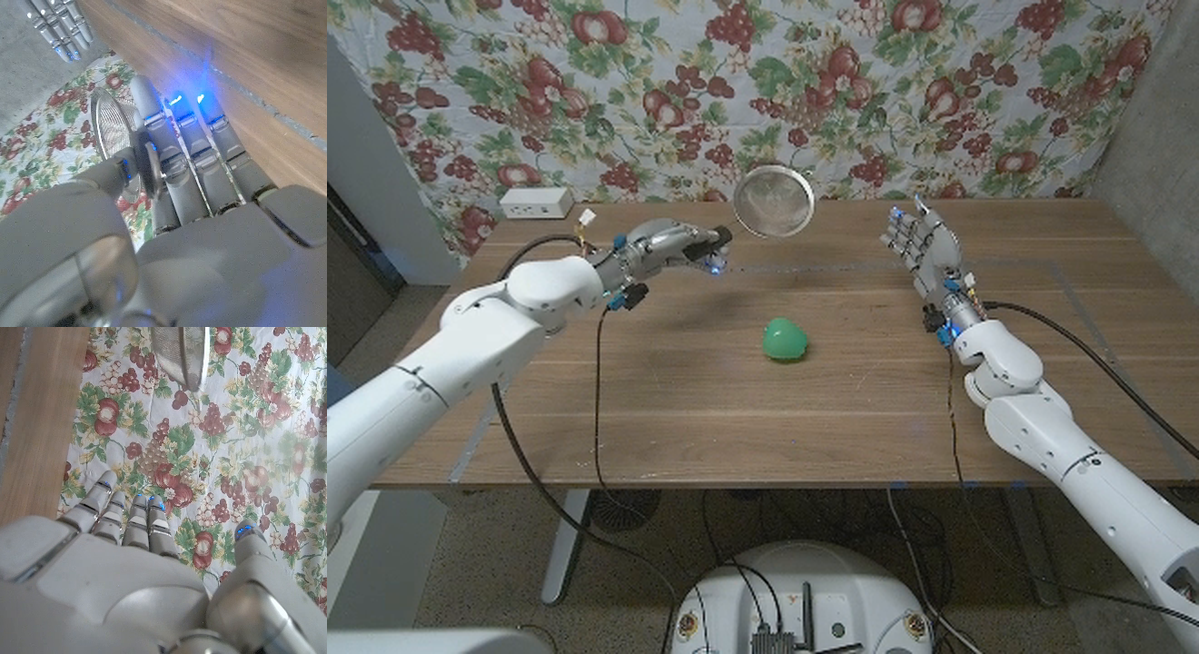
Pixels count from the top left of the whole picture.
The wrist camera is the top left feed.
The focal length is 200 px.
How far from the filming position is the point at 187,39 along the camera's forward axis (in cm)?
35.7

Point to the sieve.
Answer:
(112,135)

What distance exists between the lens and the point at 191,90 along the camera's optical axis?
0.483 meters

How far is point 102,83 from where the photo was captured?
87.0 centimetres

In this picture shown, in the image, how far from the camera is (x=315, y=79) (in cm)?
19.5

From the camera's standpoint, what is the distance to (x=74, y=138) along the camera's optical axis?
0.787 metres

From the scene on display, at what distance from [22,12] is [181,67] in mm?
670

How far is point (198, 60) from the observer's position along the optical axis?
1.216ft

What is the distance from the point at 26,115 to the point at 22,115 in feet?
0.048

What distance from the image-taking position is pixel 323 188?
0.959 ft

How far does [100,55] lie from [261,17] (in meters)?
0.904

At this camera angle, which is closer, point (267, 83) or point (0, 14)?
point (267, 83)

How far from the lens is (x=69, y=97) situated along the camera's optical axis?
35.57 inches

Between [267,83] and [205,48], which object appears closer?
[267,83]

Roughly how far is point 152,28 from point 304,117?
35.9 cm

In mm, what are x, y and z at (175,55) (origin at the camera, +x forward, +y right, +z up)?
(433, 29, 210)

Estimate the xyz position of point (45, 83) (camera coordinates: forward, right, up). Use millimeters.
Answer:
(935, -479, 304)
